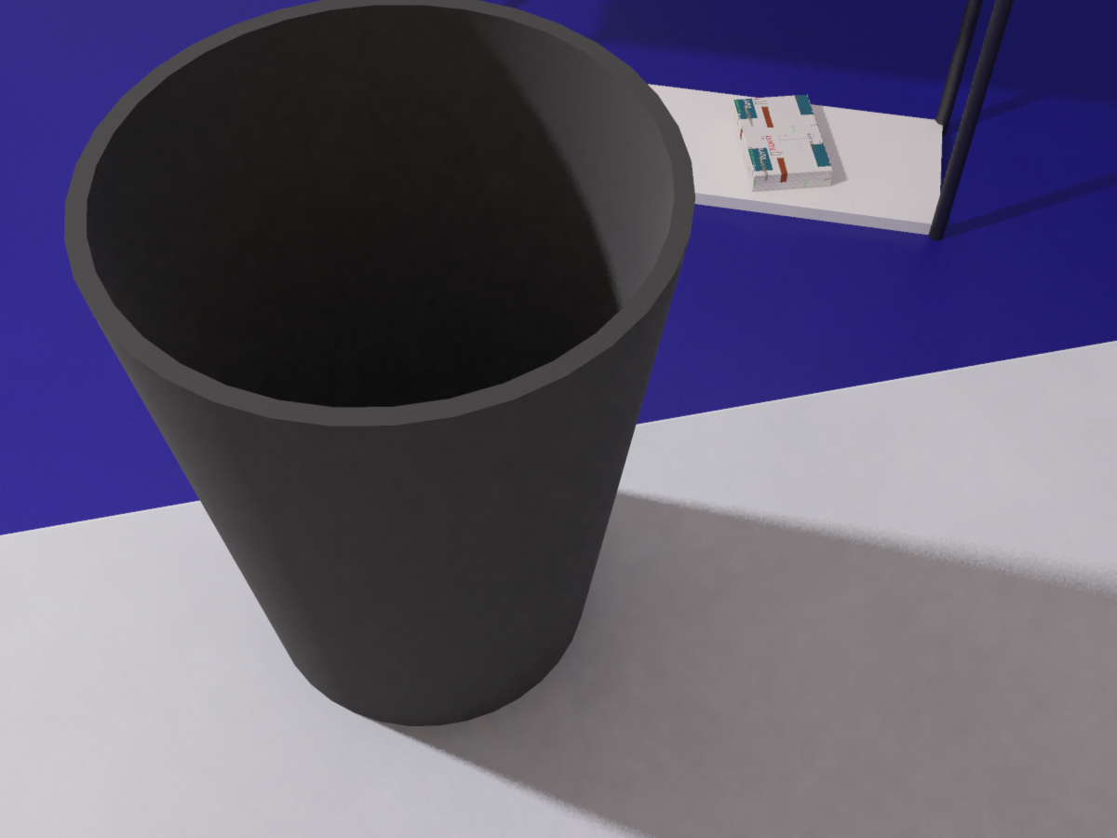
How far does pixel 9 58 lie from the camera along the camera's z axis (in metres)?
1.57

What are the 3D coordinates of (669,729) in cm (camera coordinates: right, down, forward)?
(2.1, 5.9, 27.4)

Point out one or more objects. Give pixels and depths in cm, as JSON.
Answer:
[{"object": "cup", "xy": [393, 284], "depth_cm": 27.3}]

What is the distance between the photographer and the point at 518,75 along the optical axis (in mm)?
238

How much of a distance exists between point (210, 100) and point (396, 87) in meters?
0.03

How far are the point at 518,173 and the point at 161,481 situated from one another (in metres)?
1.03

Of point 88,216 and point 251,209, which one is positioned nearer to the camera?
point 88,216

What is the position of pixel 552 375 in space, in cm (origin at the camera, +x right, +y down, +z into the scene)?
(-0.1, -0.6, 18.6)

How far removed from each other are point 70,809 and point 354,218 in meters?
0.12

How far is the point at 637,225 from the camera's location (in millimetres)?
230

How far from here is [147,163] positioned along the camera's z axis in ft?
0.73

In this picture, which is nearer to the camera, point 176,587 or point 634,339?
point 634,339

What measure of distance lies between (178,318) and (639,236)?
7.6cm

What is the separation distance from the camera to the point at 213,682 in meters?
0.28

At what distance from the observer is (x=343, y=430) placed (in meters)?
0.18

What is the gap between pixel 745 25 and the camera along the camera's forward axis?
5.308ft

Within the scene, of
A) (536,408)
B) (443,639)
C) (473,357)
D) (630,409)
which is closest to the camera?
(536,408)

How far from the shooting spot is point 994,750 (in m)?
0.27
